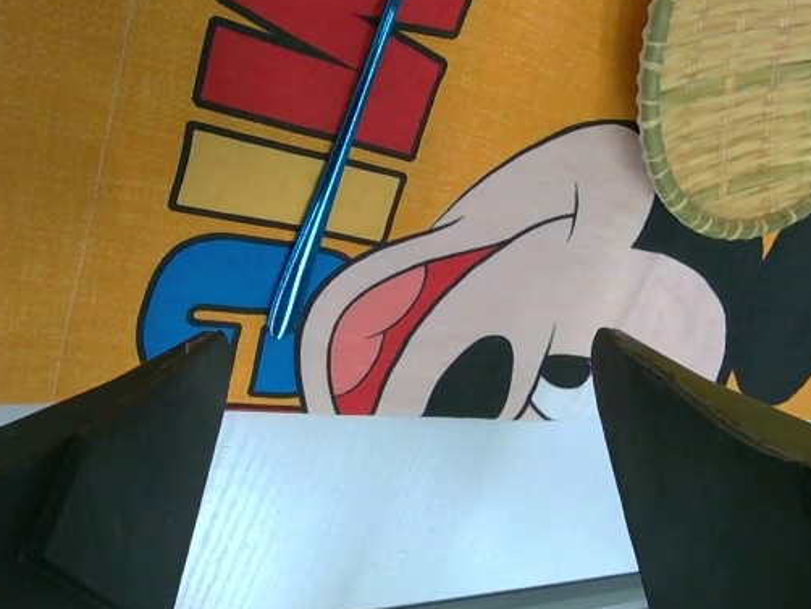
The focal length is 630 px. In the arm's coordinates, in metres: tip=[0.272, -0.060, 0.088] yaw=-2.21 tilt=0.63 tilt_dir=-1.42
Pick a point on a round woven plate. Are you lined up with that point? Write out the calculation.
Round woven plate: pixel (777, 58)
Where the gripper would land if lowered straight down: (308, 238)
Error right in the picture ~ 0.203 m
Error up in the picture ~ 0.046 m
Picture right, in the arm's axes = (cos(yaw), sin(yaw)) = (cos(-2.21), sin(-2.21)) = (-0.597, -0.803)
Picture up, in the arm's axes = (-sin(yaw), cos(yaw)) = (0.803, -0.597)
Move = error right * picture right + error up * picture up = 0.203 * (-0.597, -0.803) + 0.046 * (0.803, -0.597) = (-0.084, -0.190) m
Goal = tip + move = (0.272, -0.060) + (-0.084, -0.190) = (0.188, -0.250) m
Length of the move = sqrt((-0.084)**2 + (-0.190)**2) = 0.208 m
Lined up (within 0.02 m)? 0.208 >= 0.02, so no
